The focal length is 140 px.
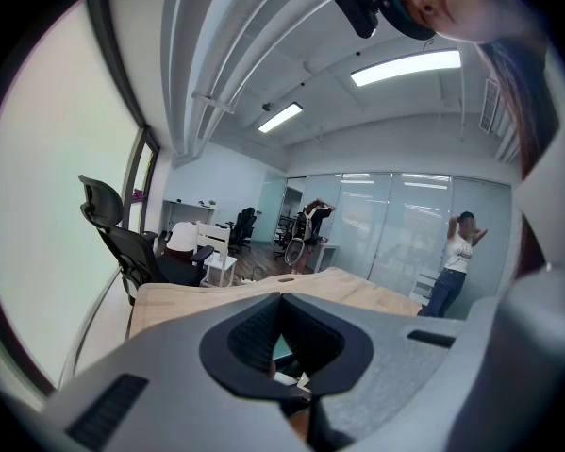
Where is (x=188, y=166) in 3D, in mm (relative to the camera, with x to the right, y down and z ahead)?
(-2139, -1354, 2727)

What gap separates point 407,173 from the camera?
1989mm

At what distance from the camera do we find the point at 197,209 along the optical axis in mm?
2978

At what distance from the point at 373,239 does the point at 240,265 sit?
8.491ft

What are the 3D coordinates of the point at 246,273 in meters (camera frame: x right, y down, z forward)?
(-0.625, 0.828, 2.369)

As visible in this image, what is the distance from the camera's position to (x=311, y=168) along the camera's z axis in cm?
373.4

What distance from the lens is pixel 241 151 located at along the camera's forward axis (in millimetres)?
3472

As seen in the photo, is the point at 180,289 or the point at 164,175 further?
the point at 164,175

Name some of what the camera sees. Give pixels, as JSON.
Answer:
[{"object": "person", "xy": [457, 259]}]

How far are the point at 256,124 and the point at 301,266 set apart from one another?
359.3cm

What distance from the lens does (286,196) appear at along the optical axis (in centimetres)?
463.5

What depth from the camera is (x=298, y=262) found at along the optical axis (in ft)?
7.998

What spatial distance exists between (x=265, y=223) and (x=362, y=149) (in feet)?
10.753

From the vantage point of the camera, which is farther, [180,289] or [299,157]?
[299,157]

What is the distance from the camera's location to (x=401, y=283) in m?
1.925

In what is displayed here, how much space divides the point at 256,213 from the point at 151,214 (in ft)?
8.751

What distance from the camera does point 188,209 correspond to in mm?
2837

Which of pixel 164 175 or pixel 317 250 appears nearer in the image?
pixel 164 175
